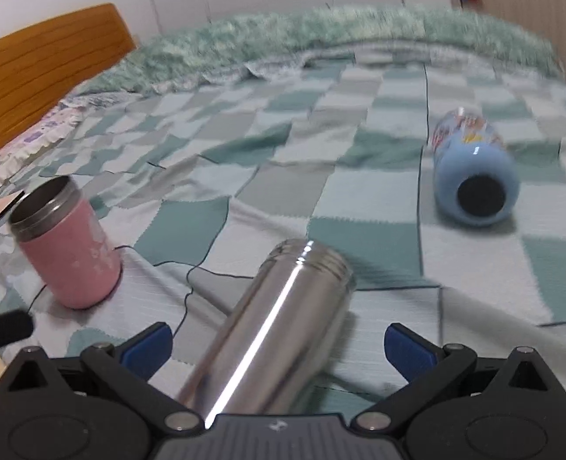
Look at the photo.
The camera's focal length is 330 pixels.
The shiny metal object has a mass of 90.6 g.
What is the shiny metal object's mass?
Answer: 90.6 g
I need to know which of the steel cup seen at column 270, row 327 and point column 415, row 252 is farther from the camera. Format: JSON
Answer: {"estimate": "point column 415, row 252"}
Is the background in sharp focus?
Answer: No, the background looks soft and slightly blurred.
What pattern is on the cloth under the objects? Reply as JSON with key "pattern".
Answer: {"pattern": "checkered"}
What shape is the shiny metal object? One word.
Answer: Cylindrical
